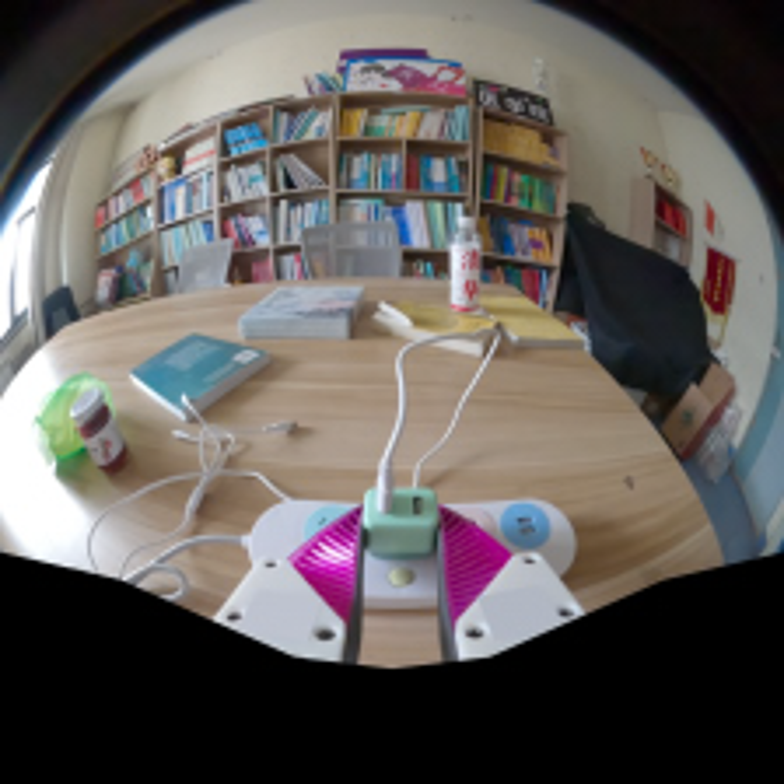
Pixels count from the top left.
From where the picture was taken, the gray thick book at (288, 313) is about 52.3 cm away.
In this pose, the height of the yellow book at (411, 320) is 4.4 cm.
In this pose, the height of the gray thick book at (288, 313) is 4.7 cm.
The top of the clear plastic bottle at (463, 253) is 20.1 cm above the table.
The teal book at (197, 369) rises 2.2 cm from the table.
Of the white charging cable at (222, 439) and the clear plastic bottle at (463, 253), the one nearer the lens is the white charging cable.
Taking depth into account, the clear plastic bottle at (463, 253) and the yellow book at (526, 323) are 19.1 cm apart.
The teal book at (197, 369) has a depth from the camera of 39.9 cm.
